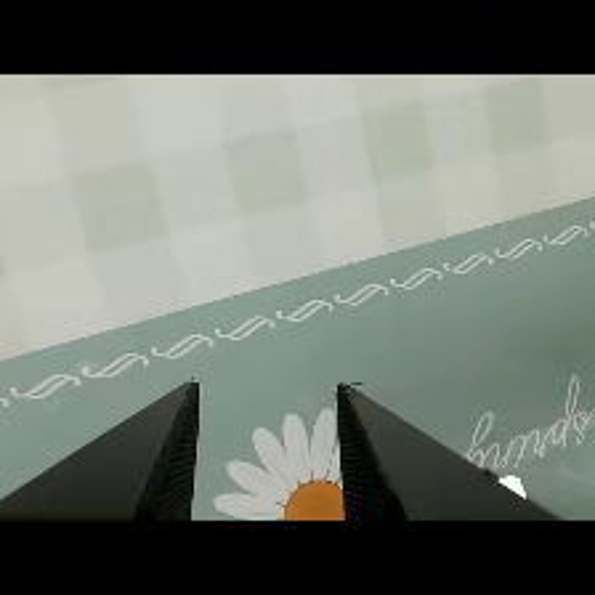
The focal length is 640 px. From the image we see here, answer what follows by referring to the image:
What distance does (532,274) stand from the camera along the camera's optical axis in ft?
1.26

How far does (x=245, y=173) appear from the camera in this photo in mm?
331

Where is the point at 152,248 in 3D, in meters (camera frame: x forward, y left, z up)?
(0.321, 0.062, 0.030)

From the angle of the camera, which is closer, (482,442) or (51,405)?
(51,405)

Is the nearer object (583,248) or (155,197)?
(155,197)

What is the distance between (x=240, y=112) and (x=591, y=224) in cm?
22.9

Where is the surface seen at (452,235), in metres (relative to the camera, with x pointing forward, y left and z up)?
(0.368, -0.102, 0.042)

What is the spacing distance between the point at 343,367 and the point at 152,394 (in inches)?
4.16

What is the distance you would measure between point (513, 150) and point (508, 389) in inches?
5.63

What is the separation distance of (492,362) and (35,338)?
0.26 meters

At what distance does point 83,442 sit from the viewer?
12.56 inches

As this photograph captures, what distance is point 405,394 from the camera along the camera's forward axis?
1.208ft

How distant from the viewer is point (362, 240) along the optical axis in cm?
35.2

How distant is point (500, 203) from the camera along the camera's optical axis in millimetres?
375

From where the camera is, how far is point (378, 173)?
0.35m

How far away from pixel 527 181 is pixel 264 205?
0.16m

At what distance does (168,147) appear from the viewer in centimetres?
31.8

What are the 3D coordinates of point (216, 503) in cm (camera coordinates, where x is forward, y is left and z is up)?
(34.2, 3.2, -10.5)

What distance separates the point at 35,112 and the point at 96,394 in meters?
0.14

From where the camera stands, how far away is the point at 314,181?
342 millimetres

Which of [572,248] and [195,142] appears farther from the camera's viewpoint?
[572,248]
